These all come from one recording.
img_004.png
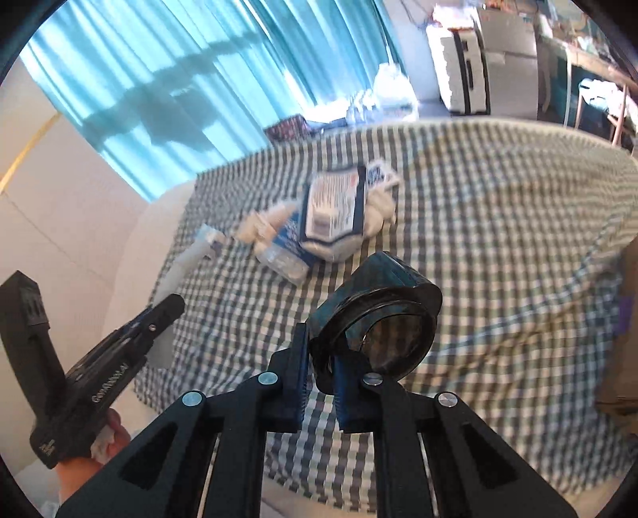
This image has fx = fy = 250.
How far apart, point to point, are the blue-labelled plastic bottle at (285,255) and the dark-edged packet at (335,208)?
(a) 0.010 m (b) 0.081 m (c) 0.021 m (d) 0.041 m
b
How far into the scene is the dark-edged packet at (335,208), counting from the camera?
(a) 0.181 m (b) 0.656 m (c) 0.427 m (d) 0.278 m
d
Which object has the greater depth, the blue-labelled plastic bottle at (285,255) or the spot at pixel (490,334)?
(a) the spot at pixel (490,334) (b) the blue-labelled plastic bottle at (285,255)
b
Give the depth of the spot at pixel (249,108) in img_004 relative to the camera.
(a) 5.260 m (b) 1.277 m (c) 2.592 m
b
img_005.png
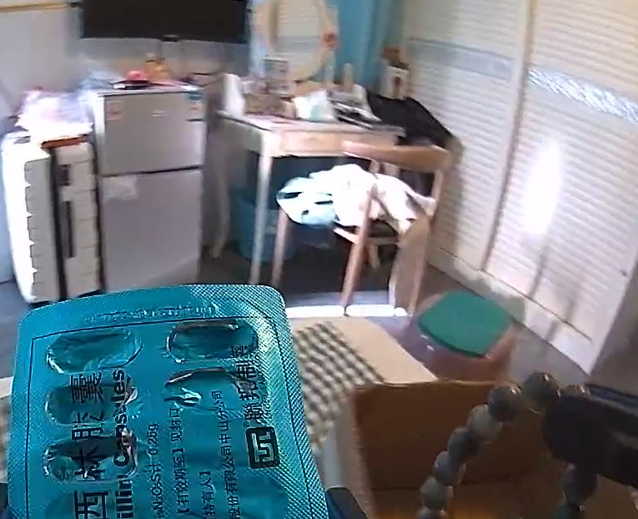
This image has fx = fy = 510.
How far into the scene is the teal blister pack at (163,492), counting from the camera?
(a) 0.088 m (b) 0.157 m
a
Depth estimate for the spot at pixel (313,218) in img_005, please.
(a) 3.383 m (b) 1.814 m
b
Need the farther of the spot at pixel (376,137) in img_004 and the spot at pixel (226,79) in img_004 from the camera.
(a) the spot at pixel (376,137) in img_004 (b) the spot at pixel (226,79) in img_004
b
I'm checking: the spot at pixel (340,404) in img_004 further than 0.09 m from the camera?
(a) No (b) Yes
a
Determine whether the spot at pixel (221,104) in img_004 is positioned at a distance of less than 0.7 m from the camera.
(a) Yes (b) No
b
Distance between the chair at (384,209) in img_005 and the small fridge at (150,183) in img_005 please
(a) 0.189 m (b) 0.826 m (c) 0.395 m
b
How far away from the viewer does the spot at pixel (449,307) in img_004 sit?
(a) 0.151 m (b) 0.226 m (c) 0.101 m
b
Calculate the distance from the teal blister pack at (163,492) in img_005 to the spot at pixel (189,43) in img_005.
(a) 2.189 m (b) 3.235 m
a
